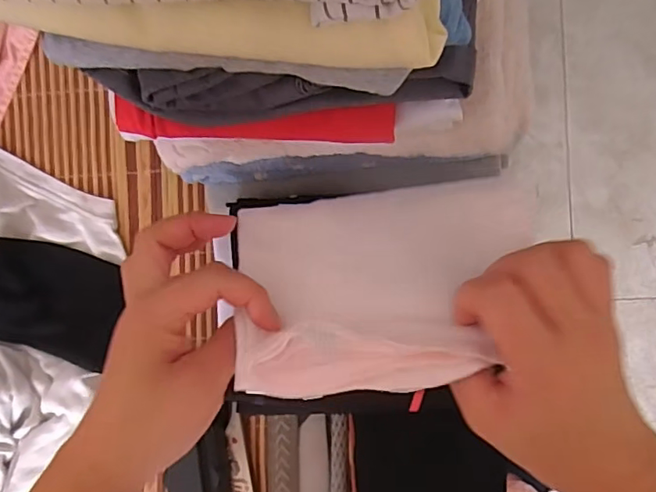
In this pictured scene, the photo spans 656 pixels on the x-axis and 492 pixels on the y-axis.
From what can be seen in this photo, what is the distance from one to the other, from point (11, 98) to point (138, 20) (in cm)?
36.3

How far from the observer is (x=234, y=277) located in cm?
26.5

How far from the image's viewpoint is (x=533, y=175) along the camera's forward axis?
2.997 ft

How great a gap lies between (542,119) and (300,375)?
82.8cm

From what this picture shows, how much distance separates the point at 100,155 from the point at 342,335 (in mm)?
335

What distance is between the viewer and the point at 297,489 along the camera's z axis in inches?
18.47

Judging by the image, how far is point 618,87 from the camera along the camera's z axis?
93.4 centimetres

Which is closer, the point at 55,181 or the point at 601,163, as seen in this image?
the point at 55,181

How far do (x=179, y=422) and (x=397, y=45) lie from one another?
188 mm

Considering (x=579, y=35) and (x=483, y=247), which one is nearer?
(x=483, y=247)

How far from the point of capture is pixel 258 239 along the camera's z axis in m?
0.291

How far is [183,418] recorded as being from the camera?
25.0cm

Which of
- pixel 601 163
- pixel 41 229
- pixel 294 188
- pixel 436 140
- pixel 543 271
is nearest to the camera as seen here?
pixel 543 271

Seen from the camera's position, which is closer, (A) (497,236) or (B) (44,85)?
(A) (497,236)

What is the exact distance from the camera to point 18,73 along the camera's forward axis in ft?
1.581

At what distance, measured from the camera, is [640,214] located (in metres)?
0.898

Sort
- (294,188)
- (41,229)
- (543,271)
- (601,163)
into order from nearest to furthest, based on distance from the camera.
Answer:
(543,271) → (294,188) → (41,229) → (601,163)

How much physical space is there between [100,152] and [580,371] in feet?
1.396

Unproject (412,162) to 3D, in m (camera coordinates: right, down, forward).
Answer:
(0.067, -0.066, 0.427)

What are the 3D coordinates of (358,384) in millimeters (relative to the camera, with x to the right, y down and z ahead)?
(14, 66, 257)

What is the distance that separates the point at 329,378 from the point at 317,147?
162 mm

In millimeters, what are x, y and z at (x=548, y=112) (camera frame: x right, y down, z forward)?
(382, -231, 935)

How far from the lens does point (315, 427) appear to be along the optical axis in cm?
47.0
